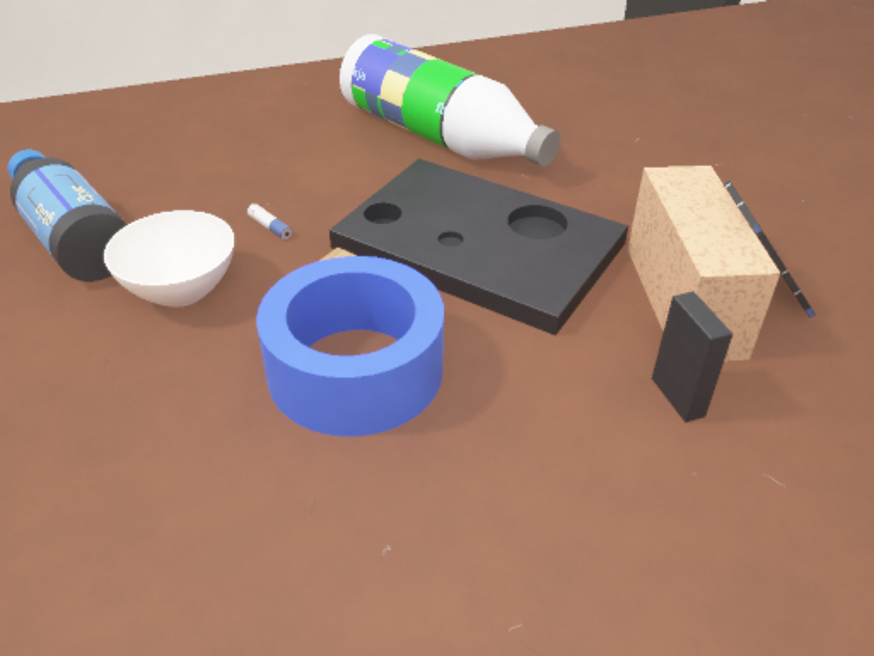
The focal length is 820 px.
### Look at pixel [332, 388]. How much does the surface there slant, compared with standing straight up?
Approx. 0 deg.

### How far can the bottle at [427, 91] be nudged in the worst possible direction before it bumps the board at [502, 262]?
Approx. 2.6 centimeters.

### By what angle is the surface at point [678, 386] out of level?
Approx. 90 deg.

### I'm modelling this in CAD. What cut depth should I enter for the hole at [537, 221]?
Approx. 1.1 centimeters.

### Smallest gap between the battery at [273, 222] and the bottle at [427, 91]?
Approx. 15.7 centimeters.

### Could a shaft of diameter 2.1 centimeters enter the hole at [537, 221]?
Yes.

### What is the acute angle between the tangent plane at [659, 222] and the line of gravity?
Approx. 0 deg.

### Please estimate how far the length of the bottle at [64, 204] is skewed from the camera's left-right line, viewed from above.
Approx. 51 deg.

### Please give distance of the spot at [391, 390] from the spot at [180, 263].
Approx. 21.7 centimeters.

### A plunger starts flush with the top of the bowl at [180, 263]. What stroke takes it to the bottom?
Approx. 3.7 centimeters.

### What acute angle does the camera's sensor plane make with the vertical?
Approx. 41 deg.

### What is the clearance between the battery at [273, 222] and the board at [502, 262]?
Approx. 3.3 centimeters.

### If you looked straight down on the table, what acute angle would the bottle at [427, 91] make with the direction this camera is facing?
Approx. 48 deg.

